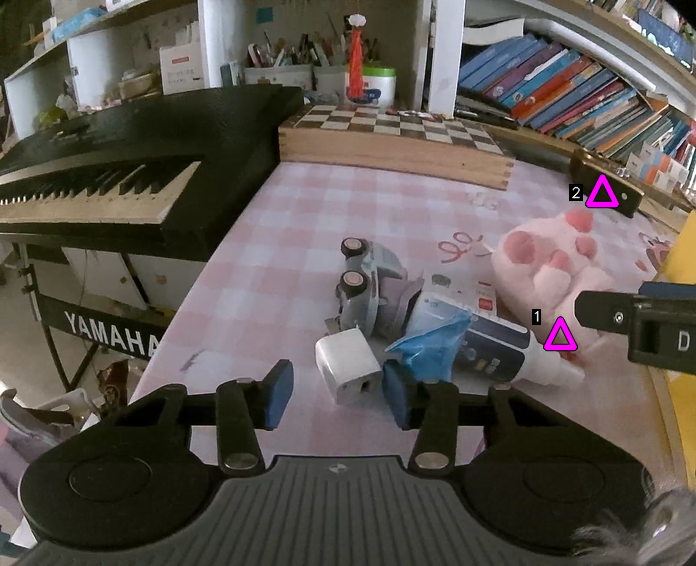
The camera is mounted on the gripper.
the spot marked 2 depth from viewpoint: 35.8 centimetres
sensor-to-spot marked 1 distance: 15.9 centimetres
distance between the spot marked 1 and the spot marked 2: 38.4 centimetres
